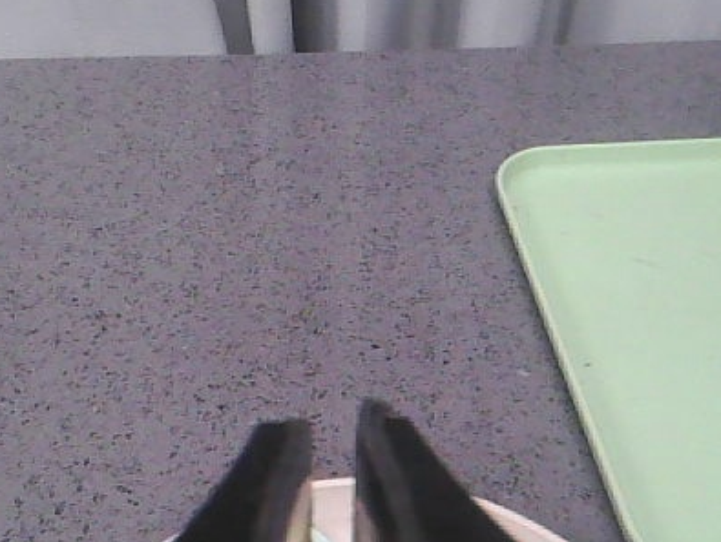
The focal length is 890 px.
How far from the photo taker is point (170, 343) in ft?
1.28

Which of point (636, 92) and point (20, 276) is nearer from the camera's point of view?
point (20, 276)

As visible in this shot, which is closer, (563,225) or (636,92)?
(563,225)

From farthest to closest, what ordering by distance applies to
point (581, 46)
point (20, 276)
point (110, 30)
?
point (581, 46)
point (110, 30)
point (20, 276)

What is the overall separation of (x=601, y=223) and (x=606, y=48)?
0.647ft

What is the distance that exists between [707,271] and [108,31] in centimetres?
38.5

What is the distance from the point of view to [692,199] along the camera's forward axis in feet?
1.55

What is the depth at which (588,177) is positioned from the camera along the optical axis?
48.7cm

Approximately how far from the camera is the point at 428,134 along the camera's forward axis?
0.52 metres

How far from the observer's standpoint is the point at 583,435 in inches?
14.10

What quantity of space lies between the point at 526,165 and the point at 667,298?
111 mm

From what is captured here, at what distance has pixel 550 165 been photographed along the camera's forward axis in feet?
1.61

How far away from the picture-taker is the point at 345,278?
424 mm

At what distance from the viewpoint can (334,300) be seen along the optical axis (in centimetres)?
41.3

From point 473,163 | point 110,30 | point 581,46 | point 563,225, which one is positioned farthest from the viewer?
point 581,46

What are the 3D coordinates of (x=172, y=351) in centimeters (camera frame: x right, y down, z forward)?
(-8.2, 3.5, 38.6)

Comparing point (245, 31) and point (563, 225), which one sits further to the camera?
point (245, 31)

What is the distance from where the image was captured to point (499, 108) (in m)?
0.54

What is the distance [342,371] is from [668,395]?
134mm

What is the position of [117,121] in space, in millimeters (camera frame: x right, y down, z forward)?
(-143, -88, 522)

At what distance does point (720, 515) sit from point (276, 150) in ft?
0.96

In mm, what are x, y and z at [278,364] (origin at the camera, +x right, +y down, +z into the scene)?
(-35, 40, 382)

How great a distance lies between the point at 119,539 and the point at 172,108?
29.2cm
